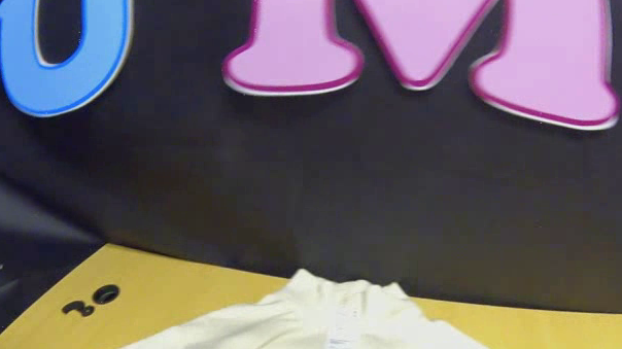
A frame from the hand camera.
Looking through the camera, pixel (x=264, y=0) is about 0.259 m away.
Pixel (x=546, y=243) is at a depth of 0.346 m.
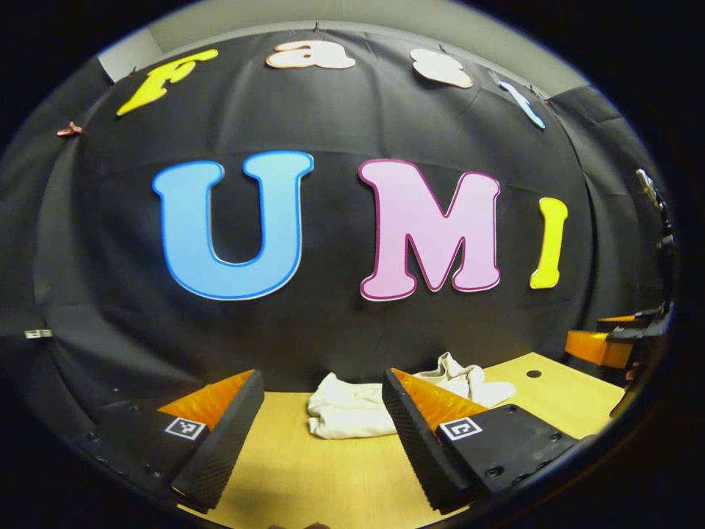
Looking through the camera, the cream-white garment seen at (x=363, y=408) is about 0.435 m away.
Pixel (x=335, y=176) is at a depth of 0.384 m.
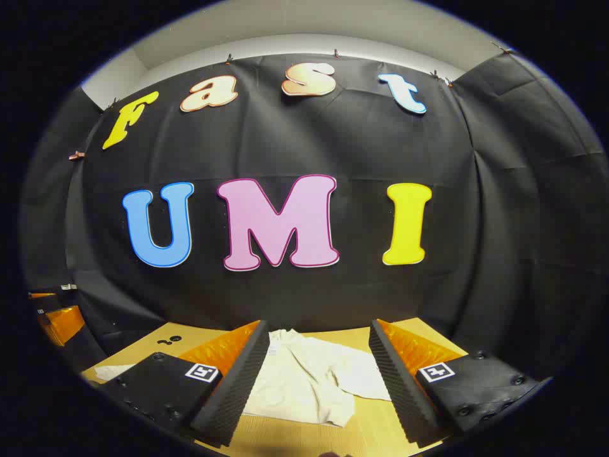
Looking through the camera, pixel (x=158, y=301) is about 0.690 m away.
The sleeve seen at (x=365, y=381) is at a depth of 0.335 m.
